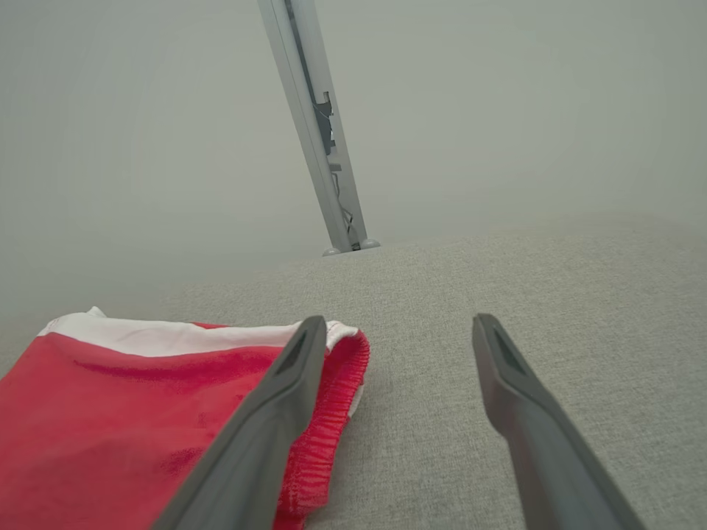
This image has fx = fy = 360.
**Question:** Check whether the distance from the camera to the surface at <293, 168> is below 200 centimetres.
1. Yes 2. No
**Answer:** 1.

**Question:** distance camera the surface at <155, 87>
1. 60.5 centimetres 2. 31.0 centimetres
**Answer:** 1.

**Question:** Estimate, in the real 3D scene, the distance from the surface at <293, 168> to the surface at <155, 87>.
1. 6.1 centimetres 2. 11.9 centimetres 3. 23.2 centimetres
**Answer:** 3.

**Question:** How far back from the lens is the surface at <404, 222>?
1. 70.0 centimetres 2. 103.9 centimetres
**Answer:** 1.

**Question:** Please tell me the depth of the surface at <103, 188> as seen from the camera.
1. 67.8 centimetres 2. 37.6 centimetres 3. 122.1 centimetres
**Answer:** 1.

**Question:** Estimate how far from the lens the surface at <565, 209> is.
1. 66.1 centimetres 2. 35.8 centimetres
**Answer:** 1.

